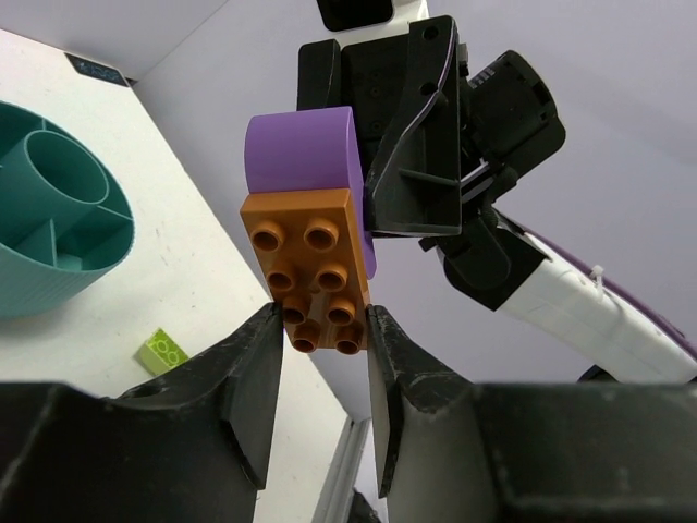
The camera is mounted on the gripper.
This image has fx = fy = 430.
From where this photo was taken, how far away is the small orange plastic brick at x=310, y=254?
12.8 centimeters
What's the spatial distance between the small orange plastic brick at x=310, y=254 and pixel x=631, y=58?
68.7 centimeters
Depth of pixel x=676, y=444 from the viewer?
3.1 centimeters
